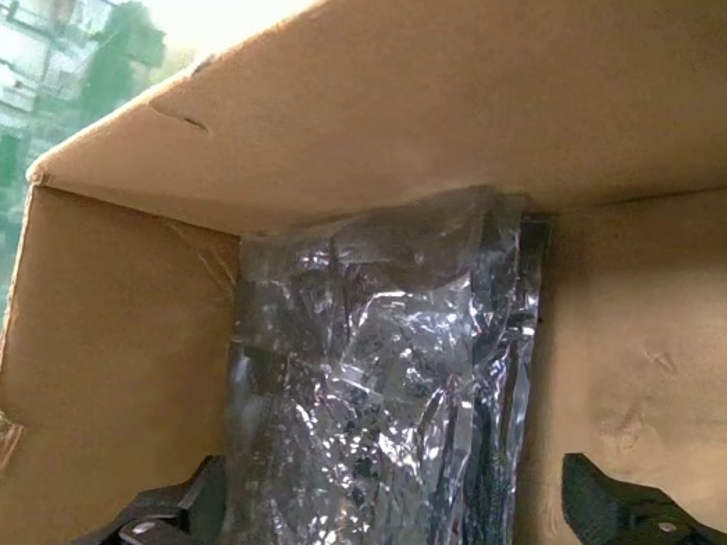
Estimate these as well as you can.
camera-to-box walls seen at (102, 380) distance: 10 inches
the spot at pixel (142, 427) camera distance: 10 inches
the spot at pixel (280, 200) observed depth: 10 inches
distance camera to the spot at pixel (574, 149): 7 inches
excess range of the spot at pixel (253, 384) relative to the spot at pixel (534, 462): 2 inches
